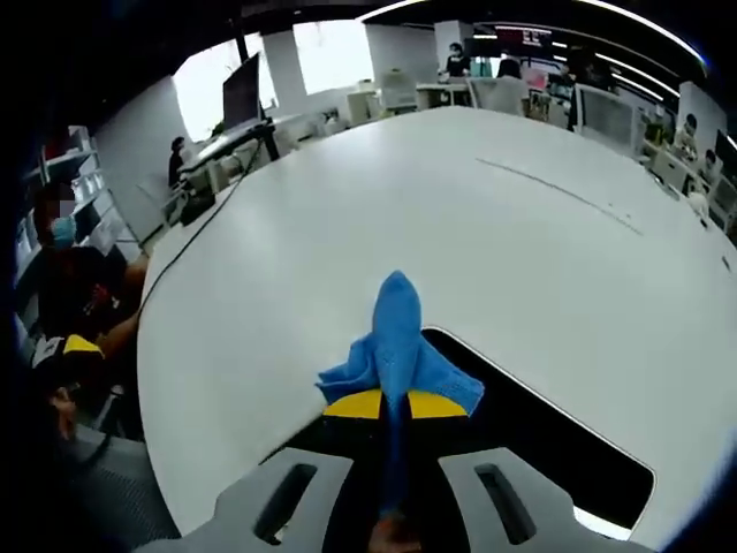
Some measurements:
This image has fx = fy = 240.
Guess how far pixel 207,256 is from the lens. Along the camera's viewing axis, pixel 207,256 is 27.9 centimetres out.
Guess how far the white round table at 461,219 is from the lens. Along the camera's viewing axis, the white round table at 461,219 is 23.7 centimetres out.
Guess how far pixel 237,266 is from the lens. Along the camera's viewing axis, pixel 237,266 is 24.5 centimetres out.
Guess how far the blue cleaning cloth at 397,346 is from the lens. Along the camera's viewing axis, the blue cleaning cloth at 397,346 is 11.3 centimetres out.
